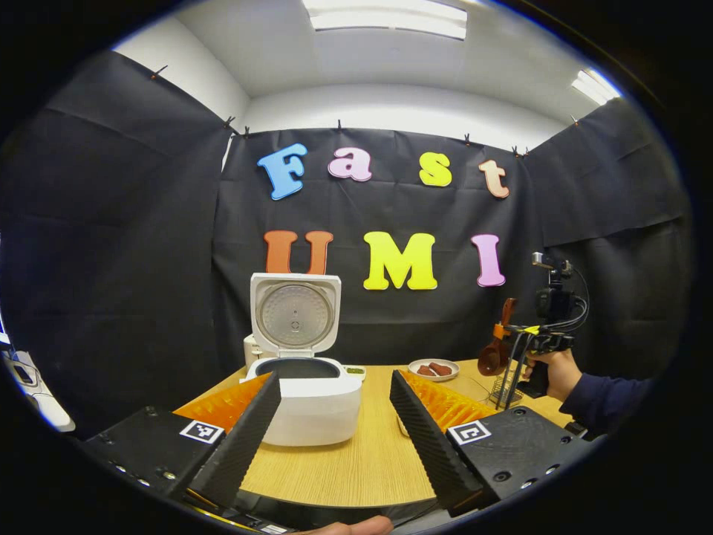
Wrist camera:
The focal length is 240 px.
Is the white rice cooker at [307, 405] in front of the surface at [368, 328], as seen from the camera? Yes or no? Yes.
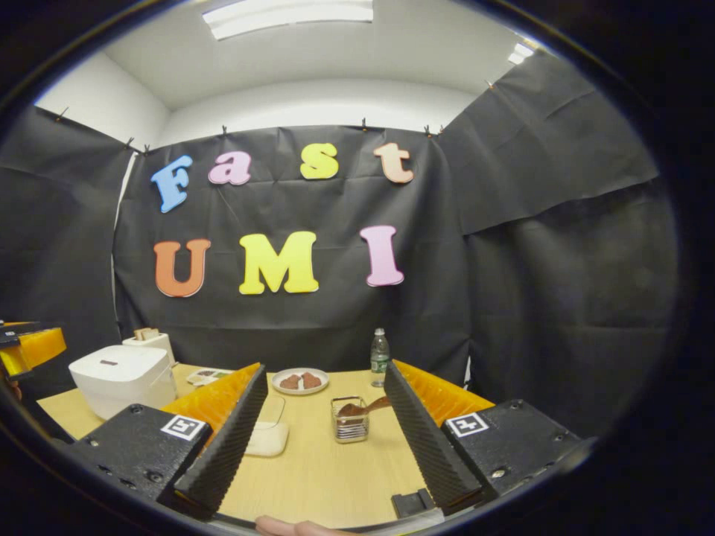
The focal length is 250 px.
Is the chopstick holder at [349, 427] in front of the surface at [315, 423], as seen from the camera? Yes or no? Yes.
